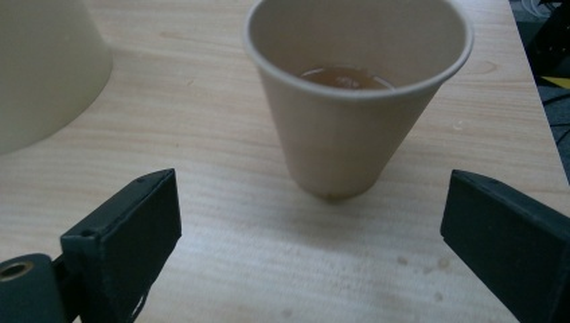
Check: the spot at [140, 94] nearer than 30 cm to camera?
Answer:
Yep
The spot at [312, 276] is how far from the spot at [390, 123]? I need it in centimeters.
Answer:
7.9 cm
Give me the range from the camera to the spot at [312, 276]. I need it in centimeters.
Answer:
13.4 cm
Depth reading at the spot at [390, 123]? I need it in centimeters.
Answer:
9.4 cm
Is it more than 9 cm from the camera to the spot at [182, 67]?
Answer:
Yep
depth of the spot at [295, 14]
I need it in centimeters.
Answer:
12.4 cm
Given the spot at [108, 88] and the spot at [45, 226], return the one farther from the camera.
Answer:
The spot at [108, 88]
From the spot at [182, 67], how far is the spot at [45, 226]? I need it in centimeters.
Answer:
13.3 cm
